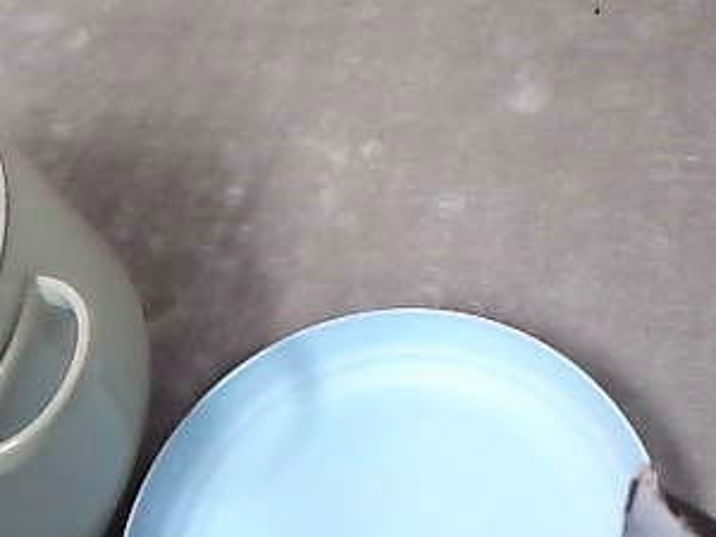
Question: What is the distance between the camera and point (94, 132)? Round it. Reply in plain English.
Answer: Looking through the camera, point (94, 132) is about 57 cm away.

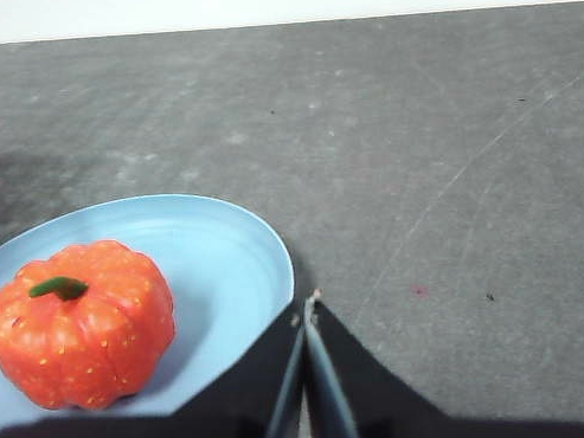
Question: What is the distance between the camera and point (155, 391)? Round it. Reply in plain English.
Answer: Looking through the camera, point (155, 391) is about 26 cm away.

